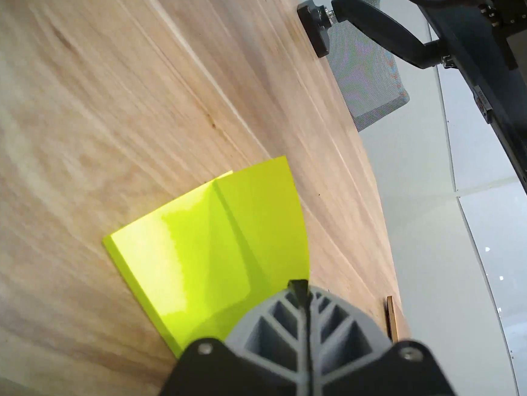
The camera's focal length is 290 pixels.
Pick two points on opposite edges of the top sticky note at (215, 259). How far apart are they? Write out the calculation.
Real span ≈ 7.4 cm
Opposite edges: (139, 301), (302, 213)
Apparent span = √((302 - 139)² + (301 - 213)²) = 185 px
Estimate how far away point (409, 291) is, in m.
2.521
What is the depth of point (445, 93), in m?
2.239
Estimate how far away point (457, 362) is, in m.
2.035
